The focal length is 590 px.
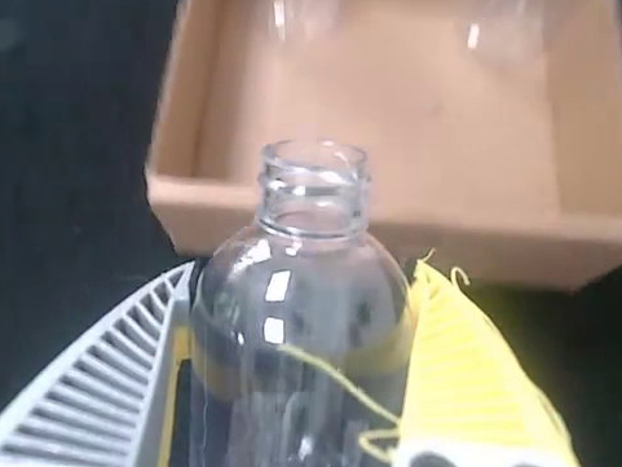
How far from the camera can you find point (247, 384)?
0.108 meters

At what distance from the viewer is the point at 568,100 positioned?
10.05 inches

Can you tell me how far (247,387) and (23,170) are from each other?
0.197 meters

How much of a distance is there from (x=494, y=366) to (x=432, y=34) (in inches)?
8.72

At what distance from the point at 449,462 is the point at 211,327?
0.050 metres

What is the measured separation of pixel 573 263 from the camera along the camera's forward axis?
8.26 inches

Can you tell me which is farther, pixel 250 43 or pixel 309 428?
pixel 250 43

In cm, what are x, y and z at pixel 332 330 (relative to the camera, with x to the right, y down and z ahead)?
(0.4, 1.7, 10.7)

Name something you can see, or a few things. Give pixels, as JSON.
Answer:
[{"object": "uncapped clear bottle", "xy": [299, 309]}]

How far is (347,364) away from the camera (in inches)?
4.22

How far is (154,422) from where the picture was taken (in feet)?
0.308

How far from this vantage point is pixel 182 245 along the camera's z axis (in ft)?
0.763

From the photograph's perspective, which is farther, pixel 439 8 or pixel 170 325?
pixel 439 8

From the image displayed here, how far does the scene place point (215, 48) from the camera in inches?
10.83

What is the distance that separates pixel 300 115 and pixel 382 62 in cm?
4.9

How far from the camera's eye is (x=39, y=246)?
24.3 cm

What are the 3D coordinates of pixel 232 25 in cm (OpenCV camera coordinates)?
(-3.9, -10.4, 28.6)
